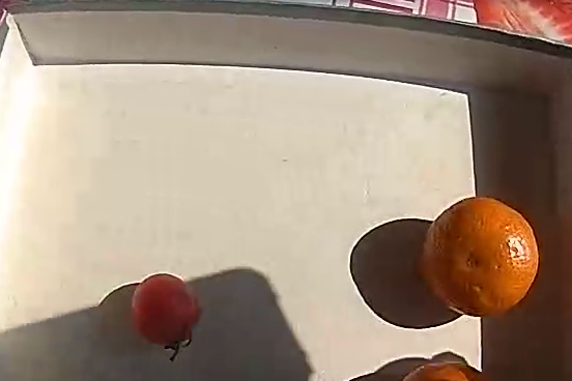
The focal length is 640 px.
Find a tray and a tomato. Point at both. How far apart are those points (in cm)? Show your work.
Tray: at (267, 154), depth ≈ 22.5 cm
Tomato: at (164, 303), depth ≈ 18.9 cm
Difference across the image ≈ 5.7 cm
Depth difference = 22.5 − 18.9 = 3.6 cm
Distance = √(difference across the image² + depth difference²) = √(5.7² + 3.6²) = 6.7 cm
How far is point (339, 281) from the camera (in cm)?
21.7
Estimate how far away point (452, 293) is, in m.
0.199
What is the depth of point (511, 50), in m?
0.220
